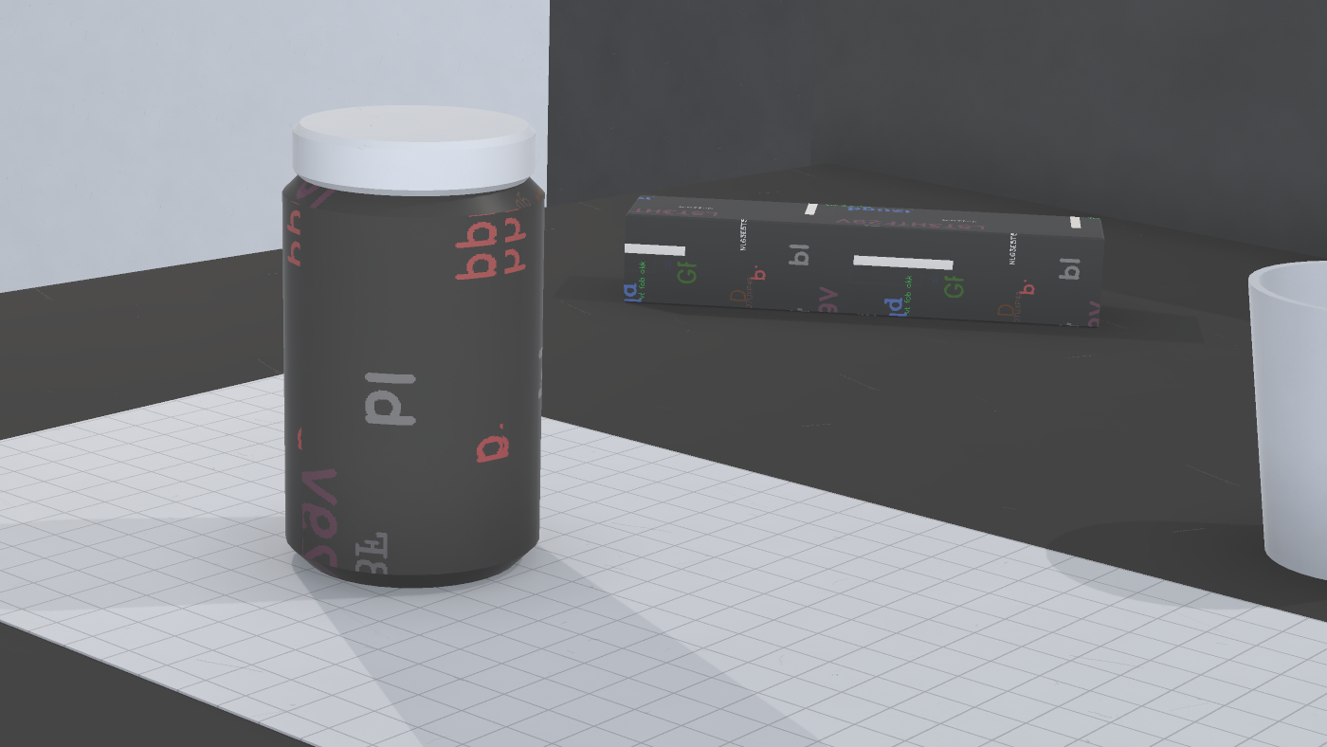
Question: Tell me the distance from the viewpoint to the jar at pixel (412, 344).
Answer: 0.728 metres

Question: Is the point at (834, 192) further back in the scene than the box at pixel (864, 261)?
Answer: Yes

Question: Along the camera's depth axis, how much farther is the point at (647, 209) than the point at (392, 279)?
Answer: 0.389 metres

